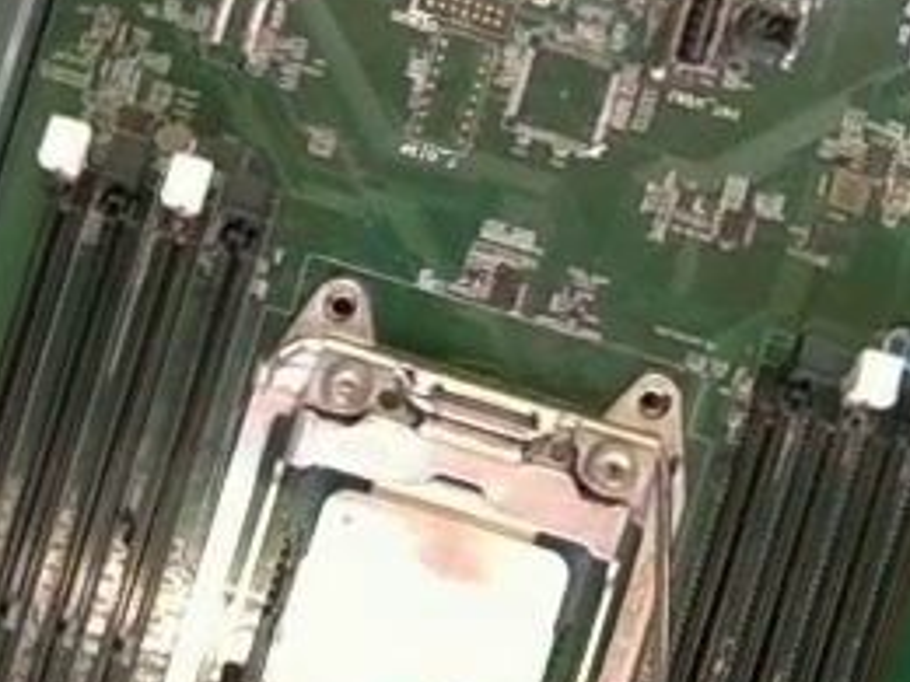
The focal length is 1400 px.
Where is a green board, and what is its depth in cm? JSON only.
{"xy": [897, 159], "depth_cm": 23.7}
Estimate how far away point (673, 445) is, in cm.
23.5
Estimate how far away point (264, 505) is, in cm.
23.4
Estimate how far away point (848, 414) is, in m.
0.224
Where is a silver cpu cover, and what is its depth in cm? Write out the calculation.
Position in the image: (439, 543)
Endpoints: (204, 552), (633, 680)
Span in pixels = √((633 − 204)² + (680 − 552)²) = 448 px
Actual span ≈ 7.6 cm
Depth = focal length × actual span ÷ span in pixels = 1400 × 7.6 ÷ 448 = 23.8 cm
